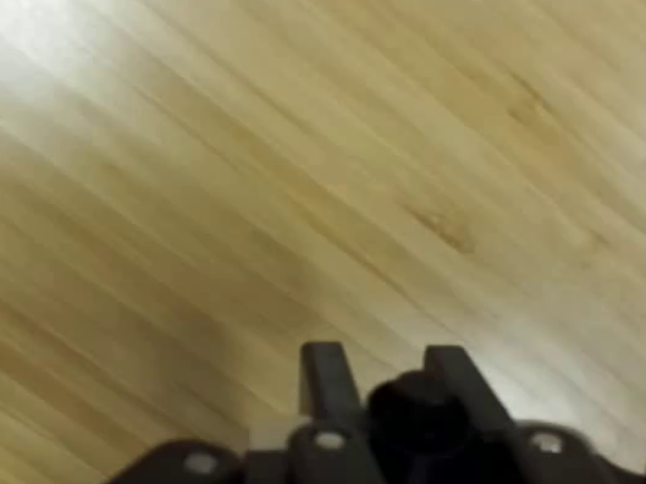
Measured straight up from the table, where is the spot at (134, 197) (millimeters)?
0 millimeters.
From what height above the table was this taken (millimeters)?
197 millimeters.
